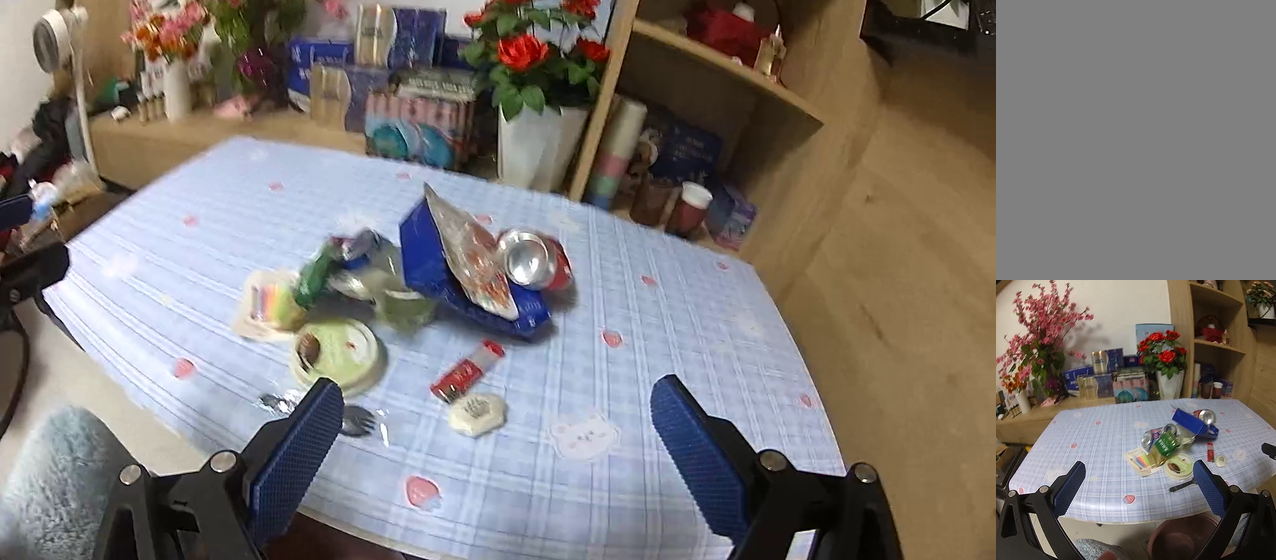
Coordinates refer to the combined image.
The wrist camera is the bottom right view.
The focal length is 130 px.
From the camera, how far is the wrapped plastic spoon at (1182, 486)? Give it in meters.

The depth is 0.288 meters.

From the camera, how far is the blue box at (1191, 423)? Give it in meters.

The depth is 0.366 meters.

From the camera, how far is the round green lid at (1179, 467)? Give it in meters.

The depth is 0.322 meters.

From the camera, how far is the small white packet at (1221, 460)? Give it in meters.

The depth is 0.323 meters.

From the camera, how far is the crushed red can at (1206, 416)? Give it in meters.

The depth is 0.422 meters.

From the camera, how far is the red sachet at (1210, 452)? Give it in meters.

The depth is 0.363 meters.

